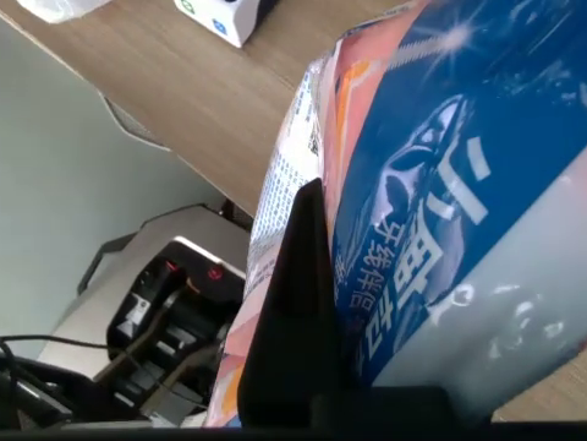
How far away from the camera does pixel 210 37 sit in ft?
1.494

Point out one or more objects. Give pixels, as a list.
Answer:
- pouch [488,210]

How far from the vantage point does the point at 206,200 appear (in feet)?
3.819

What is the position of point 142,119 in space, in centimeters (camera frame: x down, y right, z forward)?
(-11.3, -16.7, 44.8)

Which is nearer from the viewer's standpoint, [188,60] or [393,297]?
[393,297]

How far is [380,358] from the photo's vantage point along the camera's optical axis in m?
0.066

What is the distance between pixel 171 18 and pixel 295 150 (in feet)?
1.353

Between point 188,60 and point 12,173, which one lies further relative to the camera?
point 12,173

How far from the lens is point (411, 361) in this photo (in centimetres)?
6.2

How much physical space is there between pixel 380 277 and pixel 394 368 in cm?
1.5

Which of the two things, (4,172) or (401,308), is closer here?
(401,308)

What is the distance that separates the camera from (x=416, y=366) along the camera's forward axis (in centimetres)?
6.2

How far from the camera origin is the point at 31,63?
1299 millimetres

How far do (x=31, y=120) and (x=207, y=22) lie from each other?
1.120 metres

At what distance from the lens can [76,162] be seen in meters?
1.235

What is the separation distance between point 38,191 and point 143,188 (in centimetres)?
34.0

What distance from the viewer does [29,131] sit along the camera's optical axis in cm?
126.5

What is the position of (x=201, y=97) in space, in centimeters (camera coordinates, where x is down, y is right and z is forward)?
(-13.7, -10.2, 44.7)
